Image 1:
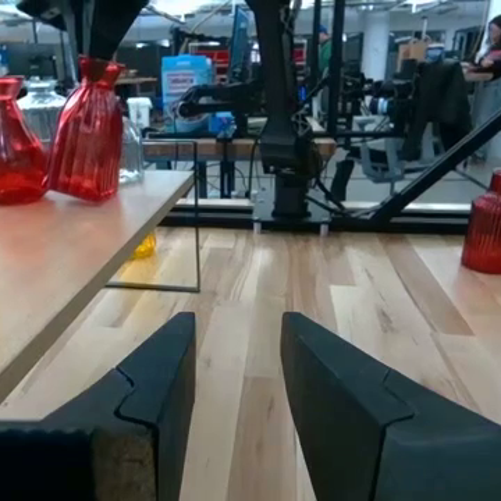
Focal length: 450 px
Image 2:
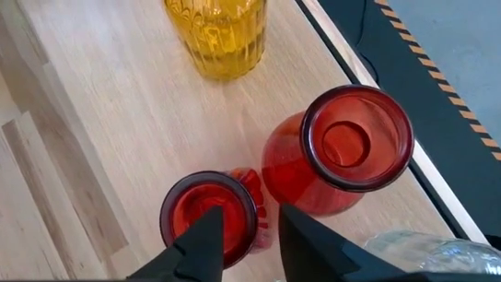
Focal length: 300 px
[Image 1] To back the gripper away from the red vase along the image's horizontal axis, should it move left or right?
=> right
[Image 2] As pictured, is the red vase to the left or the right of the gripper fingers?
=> right
